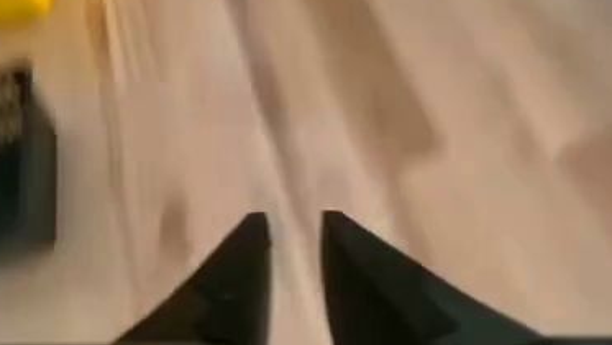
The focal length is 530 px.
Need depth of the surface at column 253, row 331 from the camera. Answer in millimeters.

66 millimeters

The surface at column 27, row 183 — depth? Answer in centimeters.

27.4 centimeters

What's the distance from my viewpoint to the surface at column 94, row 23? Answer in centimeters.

37.4 centimeters

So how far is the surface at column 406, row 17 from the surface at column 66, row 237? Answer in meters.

0.239 meters

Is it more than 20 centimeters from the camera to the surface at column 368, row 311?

no

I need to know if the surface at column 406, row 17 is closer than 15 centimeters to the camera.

no

